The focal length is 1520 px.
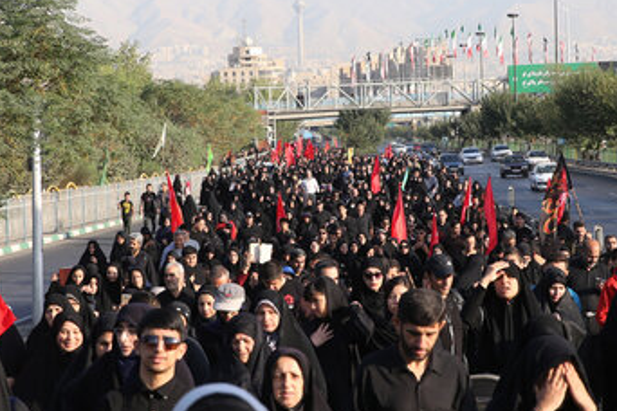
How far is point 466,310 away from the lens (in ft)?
32.0

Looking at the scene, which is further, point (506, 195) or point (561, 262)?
point (506, 195)

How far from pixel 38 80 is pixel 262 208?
29.9ft

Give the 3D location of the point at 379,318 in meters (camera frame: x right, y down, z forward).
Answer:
(0.45, 0.71, 9.52)

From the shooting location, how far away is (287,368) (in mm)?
6034

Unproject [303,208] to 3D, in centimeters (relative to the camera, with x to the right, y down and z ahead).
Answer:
(-8, 5, 2579)

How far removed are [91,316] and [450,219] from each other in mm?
13621

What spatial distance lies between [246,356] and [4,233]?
33807 millimetres

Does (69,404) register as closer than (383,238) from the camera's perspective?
Yes

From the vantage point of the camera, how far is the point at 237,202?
31.0 meters

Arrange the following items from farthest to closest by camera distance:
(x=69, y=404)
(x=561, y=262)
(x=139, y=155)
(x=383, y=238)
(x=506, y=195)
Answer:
(x=139, y=155), (x=506, y=195), (x=383, y=238), (x=561, y=262), (x=69, y=404)

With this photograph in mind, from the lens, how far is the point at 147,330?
20.0 ft

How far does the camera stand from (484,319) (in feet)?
32.4

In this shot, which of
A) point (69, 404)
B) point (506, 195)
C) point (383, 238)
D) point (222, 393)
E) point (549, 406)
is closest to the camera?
point (222, 393)

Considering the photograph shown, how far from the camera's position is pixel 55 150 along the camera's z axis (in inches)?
769

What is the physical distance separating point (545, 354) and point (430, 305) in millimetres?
901

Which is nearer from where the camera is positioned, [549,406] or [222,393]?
[222,393]

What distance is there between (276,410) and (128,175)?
61.3 metres

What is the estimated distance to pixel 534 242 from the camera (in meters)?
16.3

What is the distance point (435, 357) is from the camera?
625 centimetres

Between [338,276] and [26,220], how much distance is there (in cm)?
3044

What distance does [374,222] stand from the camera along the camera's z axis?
85.0 ft

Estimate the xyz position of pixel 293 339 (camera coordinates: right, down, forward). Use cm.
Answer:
(-8, 74, 841)
